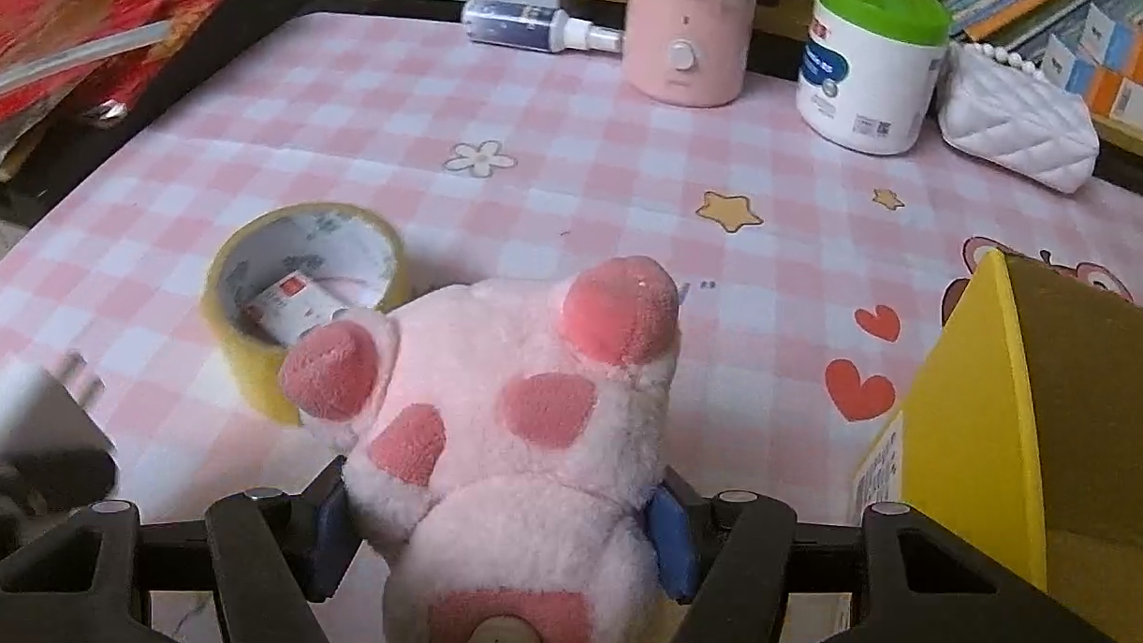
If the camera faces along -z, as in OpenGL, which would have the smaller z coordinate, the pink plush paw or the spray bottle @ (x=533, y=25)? the spray bottle
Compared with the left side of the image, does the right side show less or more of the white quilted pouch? more
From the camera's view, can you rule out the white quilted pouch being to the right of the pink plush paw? no
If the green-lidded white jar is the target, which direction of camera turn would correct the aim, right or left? right
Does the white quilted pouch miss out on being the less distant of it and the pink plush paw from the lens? yes
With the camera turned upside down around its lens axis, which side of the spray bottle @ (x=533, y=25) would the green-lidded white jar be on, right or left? left
